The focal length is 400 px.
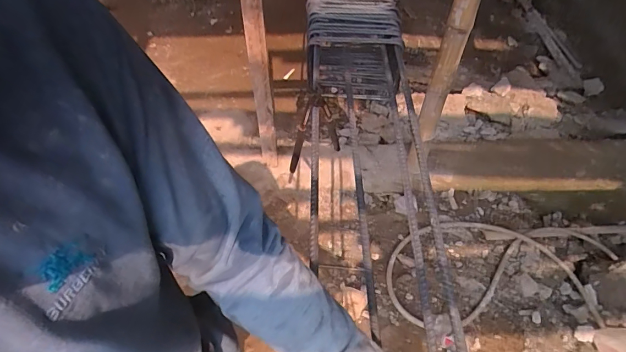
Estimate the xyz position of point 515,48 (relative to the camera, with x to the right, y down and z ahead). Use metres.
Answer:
(1.209, -0.760, 2.369)

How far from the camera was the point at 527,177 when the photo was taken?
5.607 feet

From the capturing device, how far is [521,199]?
5.627ft

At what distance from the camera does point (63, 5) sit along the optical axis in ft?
0.682

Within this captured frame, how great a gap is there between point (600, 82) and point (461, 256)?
1.532 meters

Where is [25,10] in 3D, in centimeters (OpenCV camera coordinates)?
(-13.7, -7.9, 18.8)

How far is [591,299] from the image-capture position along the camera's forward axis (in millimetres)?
1553

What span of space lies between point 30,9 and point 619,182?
2068 mm

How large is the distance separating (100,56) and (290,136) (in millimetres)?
1683

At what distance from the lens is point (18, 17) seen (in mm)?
186

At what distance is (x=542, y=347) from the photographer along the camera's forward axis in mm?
1353

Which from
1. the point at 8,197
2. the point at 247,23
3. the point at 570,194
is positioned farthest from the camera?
the point at 570,194

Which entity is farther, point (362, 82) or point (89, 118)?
point (362, 82)

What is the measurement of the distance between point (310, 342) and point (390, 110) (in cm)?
163.9

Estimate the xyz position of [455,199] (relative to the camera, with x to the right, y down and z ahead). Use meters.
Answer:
(0.594, 0.100, 1.652)

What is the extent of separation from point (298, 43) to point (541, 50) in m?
1.431

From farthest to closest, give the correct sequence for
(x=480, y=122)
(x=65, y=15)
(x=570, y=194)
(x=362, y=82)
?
(x=480, y=122)
(x=570, y=194)
(x=362, y=82)
(x=65, y=15)

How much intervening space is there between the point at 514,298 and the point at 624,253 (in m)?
0.743

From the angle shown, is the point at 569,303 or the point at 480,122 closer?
the point at 569,303

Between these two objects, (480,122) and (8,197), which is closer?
(8,197)

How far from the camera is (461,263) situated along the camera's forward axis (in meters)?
1.505

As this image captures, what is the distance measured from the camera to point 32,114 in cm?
19.5

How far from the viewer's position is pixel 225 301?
395 millimetres
